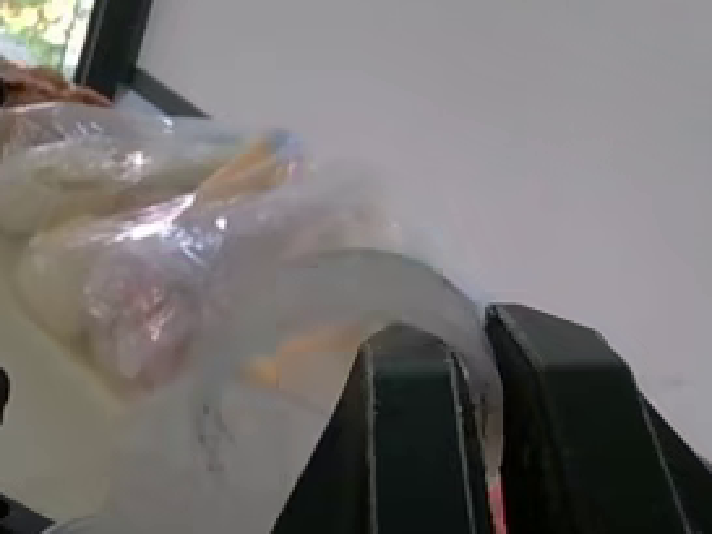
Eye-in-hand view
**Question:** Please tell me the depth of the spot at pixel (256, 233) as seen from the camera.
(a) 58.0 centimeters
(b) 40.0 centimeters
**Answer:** (a)

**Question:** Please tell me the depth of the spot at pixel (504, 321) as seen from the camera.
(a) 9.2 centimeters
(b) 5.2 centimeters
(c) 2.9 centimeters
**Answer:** (a)

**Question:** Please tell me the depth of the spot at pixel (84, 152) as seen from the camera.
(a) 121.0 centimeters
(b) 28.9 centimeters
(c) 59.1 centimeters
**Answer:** (c)

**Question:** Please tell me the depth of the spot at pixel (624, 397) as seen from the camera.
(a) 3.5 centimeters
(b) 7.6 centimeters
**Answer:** (b)

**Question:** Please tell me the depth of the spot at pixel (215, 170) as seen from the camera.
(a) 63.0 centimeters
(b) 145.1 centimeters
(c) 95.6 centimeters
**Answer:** (a)

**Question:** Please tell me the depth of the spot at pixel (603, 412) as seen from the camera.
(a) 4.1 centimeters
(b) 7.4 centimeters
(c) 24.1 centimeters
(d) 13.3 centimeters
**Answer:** (b)

